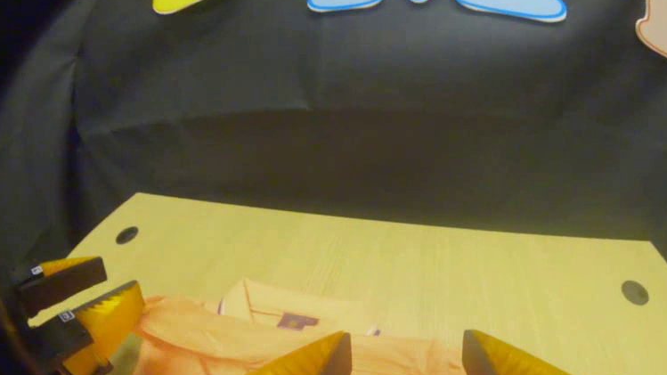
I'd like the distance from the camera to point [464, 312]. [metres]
From the viewpoint of this photo, point [464, 312] is 0.243 metres away.

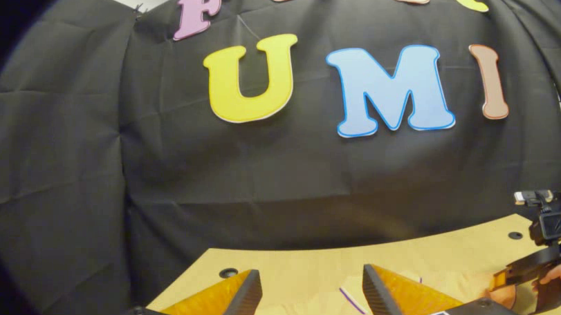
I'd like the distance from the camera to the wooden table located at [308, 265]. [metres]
From the viewpoint of this photo, the wooden table located at [308, 265] is 0.540 metres away.

